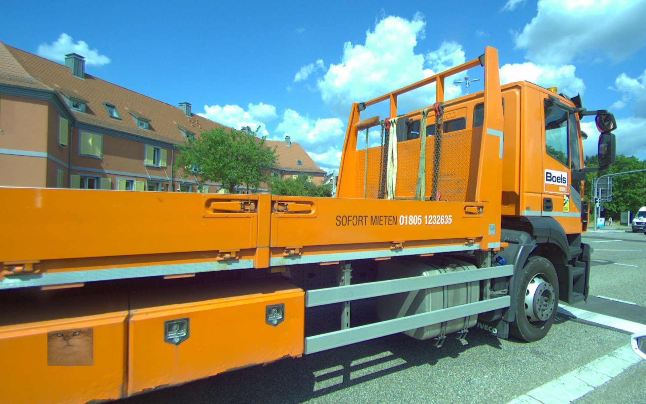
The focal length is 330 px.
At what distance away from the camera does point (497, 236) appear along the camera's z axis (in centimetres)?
324

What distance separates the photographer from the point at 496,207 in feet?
12.8

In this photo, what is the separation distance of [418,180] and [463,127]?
943 millimetres

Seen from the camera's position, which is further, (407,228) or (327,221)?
(407,228)

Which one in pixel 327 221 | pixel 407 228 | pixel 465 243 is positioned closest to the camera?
pixel 327 221

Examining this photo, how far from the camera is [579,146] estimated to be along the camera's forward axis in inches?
170

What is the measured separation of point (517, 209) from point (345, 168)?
2.48m

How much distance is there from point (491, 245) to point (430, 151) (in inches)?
49.2

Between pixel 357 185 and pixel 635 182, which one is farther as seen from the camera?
pixel 635 182

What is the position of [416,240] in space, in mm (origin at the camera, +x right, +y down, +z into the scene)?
(725, 275, 2644)

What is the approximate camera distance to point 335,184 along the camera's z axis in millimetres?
5159

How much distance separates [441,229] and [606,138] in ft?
9.52

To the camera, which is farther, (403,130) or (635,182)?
(635,182)

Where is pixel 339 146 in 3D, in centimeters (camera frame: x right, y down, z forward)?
(21, -84, 505)

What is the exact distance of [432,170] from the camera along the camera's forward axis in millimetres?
3850

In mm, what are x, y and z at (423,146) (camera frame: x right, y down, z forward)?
(1203, -676, 4060)

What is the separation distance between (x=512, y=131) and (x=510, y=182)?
0.54 metres

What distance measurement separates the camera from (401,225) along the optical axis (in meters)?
2.50

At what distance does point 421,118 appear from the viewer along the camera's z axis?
4048mm

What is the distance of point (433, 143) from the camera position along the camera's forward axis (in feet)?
12.6

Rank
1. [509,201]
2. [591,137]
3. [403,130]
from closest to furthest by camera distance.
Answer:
[509,201] → [591,137] → [403,130]

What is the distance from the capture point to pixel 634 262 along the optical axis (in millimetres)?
8927

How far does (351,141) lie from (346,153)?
0.61 ft
